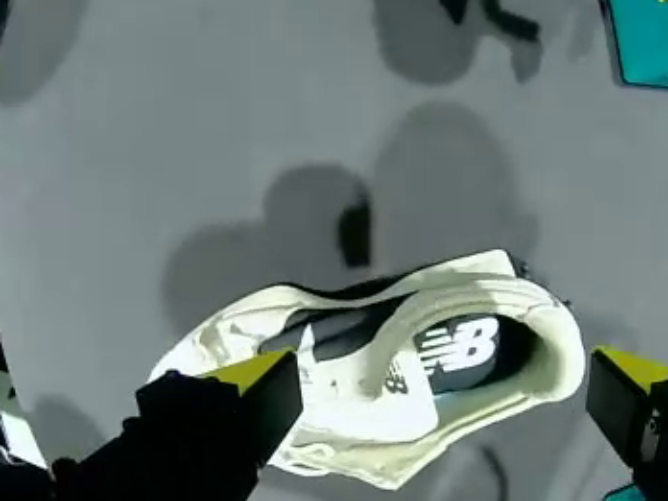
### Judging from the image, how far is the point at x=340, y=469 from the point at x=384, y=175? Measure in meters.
0.188

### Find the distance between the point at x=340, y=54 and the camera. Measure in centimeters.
26.6

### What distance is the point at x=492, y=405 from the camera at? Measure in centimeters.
20.2

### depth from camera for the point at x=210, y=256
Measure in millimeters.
291

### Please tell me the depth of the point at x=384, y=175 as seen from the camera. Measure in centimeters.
27.3

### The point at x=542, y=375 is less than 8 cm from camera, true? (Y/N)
N

